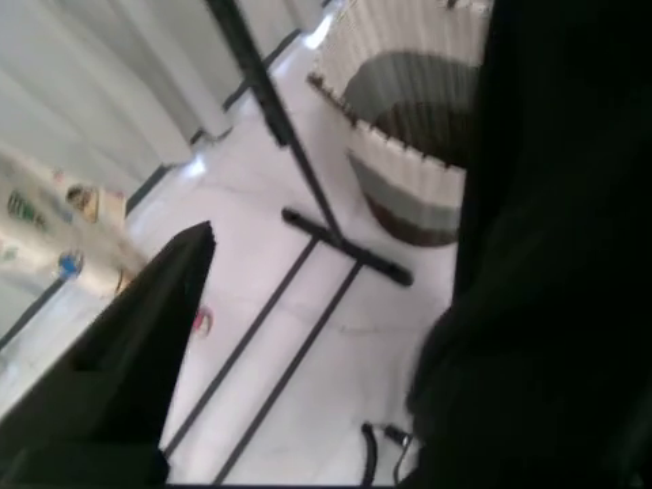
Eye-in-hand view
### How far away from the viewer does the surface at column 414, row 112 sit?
About 1.122 m

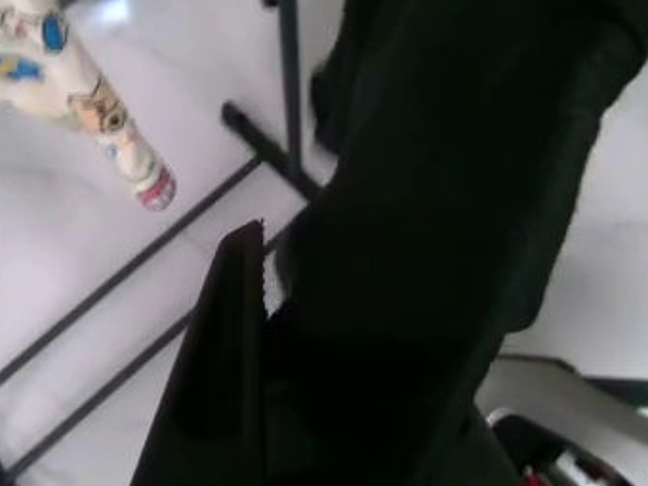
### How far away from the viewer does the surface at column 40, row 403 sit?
About 0.960 m

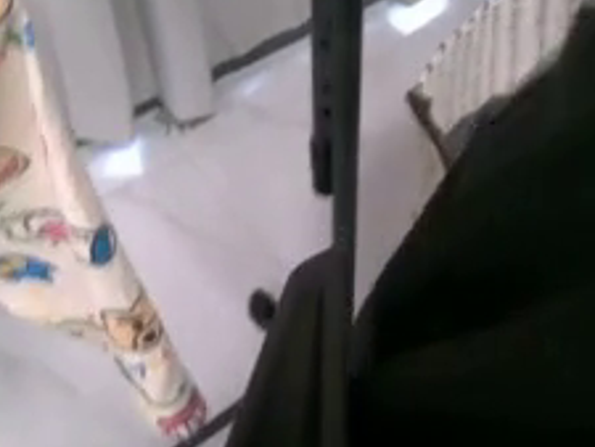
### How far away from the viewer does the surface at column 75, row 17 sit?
About 1.281 m

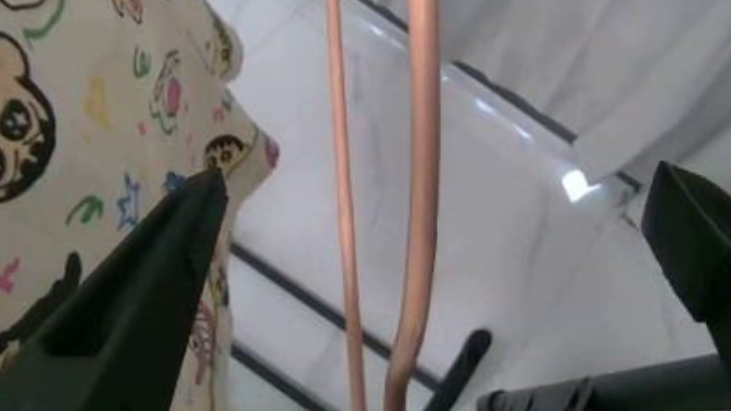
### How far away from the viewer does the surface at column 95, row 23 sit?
About 0.210 m

